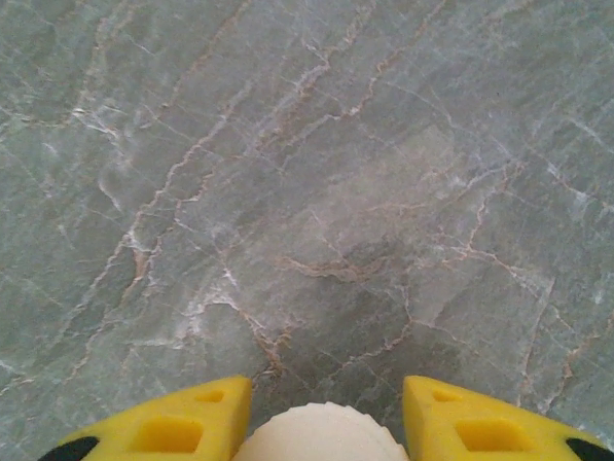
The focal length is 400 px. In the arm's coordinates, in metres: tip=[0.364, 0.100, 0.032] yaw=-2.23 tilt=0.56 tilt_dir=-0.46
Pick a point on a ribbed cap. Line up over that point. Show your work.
Ribbed cap: at (322, 452)
Spot straight below the gripper: (331, 394)
Error right in the image ≈ 0.001 m
Error up in the image ≈ -0.007 m
Image right, in the arm's axes = (cos(yaw), sin(yaw)) = (cos(-2.23), sin(-2.23)) = (-0.612, -0.790)
Image up, in the arm's axes = (-sin(yaw), cos(yaw)) = (0.790, -0.612)
Move = error right * image right + error up * image up = 0.001 * (-0.612, -0.790) + (-0.007) * (0.790, -0.612) = (-0.006, 0.003) m
Goal = tip + move = (0.364, 0.100) + (-0.006, 0.003) = (0.358, 0.103) m
Distance to move = sqrt((-0.006)^2 + 0.003^2) = 0.007 m
Already lined up (within 0.02 m)? 0.007 < 0.02, so yes
